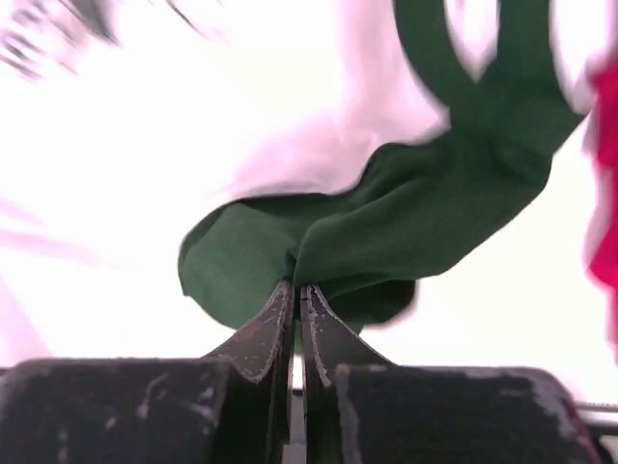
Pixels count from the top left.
distance camera to the spot at (321, 18):
9.1 inches
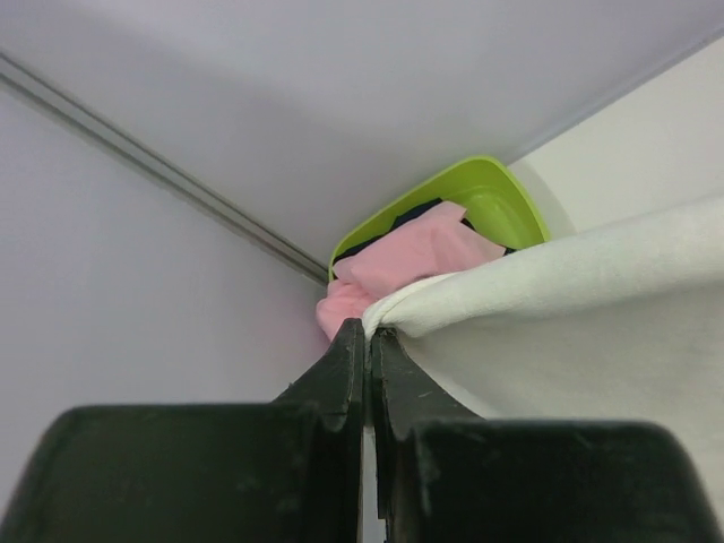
distance camera to the spot at (88, 423):
1.3 inches
